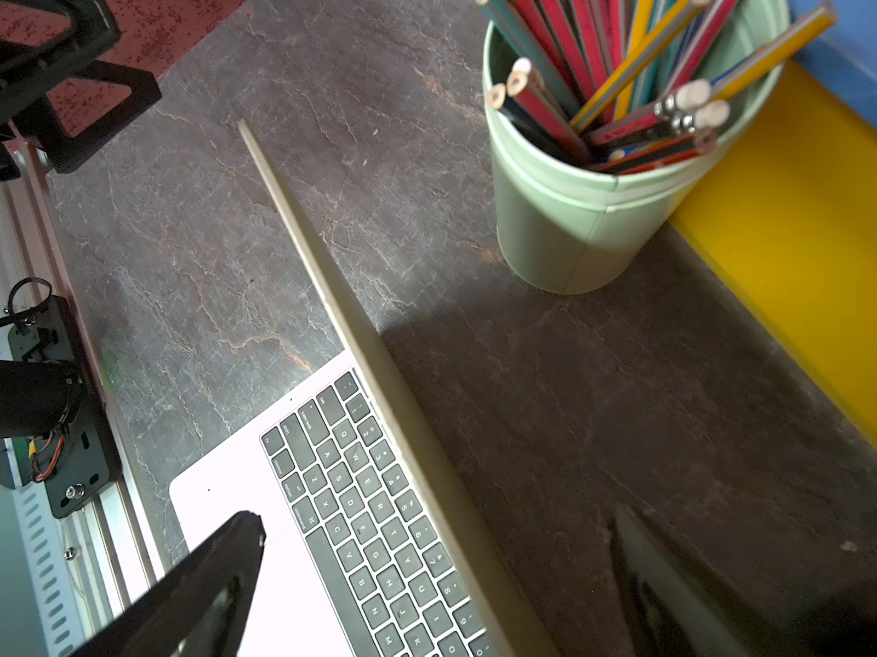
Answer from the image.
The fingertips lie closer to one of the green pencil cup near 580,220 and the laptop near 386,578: the green pencil cup.
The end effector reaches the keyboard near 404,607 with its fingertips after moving 0.7 in left, 7.6 in down and 3.3 in forward.
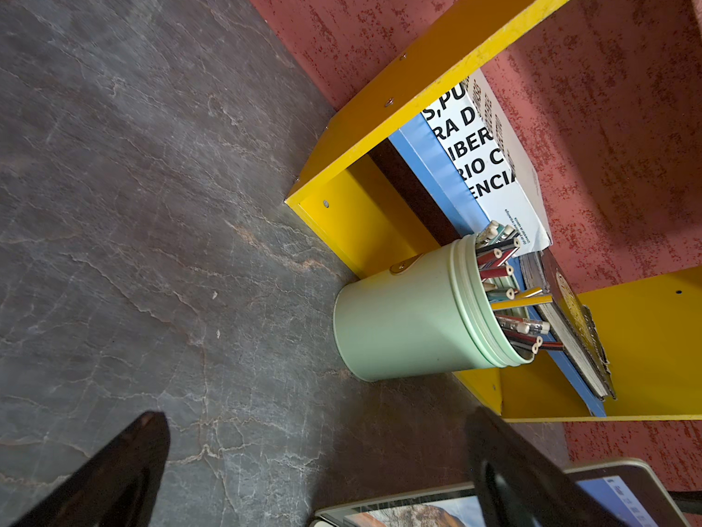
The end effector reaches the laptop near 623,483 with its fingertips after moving 5.2 in right, 2.2 in down and 0.5 in forward.
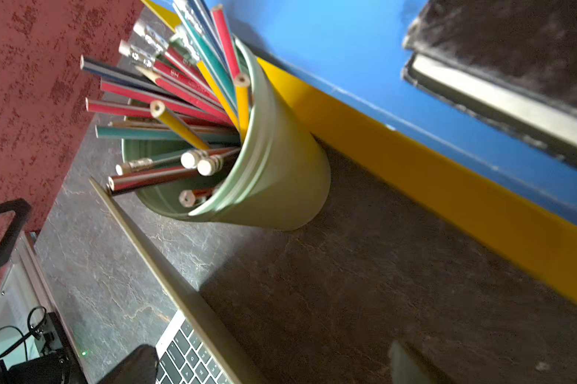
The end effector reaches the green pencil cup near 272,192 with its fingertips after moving 0.0 in right, 1.1 in up and 3.5 in forward.
